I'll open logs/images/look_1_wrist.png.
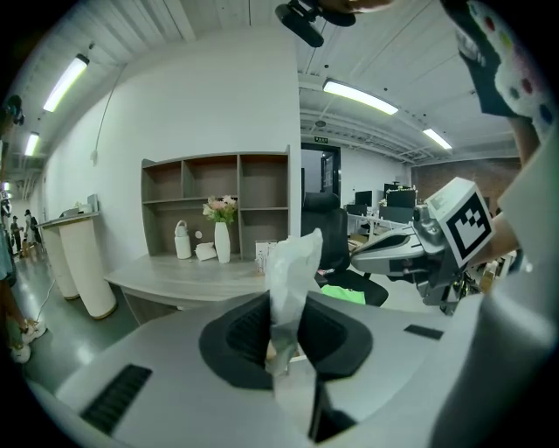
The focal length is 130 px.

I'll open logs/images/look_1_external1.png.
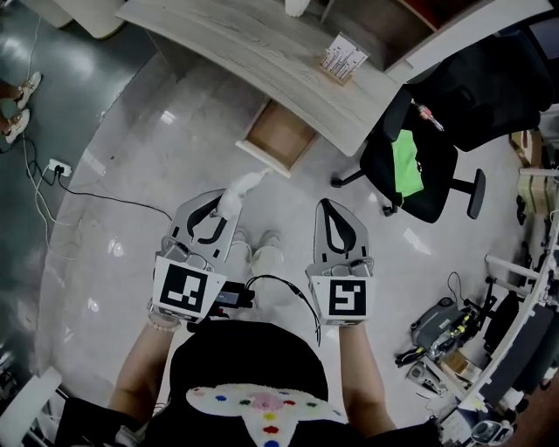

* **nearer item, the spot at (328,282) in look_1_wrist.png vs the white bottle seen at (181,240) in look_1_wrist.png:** The white bottle seen at (181,240) in look_1_wrist.png.
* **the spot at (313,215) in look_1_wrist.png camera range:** 108.4 centimetres.
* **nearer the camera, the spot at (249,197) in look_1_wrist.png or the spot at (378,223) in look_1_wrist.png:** The spot at (249,197) in look_1_wrist.png.
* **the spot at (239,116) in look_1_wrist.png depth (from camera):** 65.7 centimetres.
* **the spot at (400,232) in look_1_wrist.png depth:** 16.4 centimetres.
